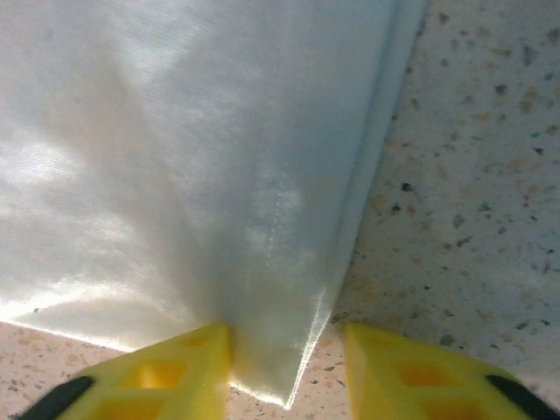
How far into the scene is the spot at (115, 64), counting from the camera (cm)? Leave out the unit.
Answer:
7.1
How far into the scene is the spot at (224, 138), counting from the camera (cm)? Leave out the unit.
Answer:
7.5
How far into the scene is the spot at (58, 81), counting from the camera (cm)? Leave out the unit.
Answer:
7.4
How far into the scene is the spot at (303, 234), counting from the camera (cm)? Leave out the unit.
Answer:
8.1
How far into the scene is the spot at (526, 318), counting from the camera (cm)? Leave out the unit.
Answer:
8.2
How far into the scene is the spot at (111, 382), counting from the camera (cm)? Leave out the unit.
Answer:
6.3
